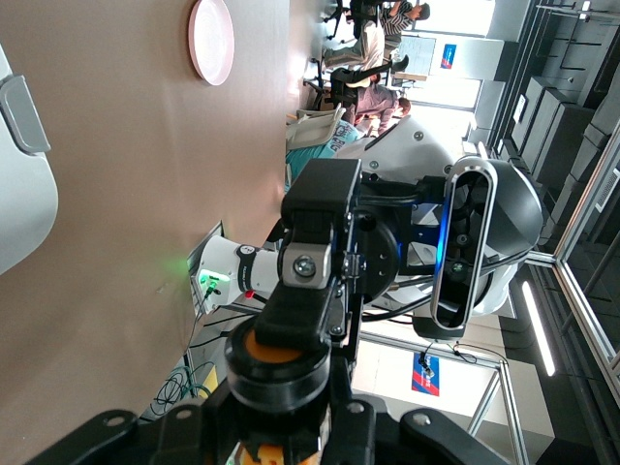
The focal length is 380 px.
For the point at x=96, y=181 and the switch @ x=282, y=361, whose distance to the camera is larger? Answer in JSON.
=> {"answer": "point at x=96, y=181"}
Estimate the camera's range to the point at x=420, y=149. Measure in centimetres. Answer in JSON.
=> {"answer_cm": 30.1}
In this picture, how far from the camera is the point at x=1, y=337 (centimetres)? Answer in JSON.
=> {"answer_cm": 50.5}
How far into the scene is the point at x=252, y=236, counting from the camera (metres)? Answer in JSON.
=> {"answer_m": 1.412}
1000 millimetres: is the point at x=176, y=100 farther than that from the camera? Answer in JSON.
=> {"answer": false}
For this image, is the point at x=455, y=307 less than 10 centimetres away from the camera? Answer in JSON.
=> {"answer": false}
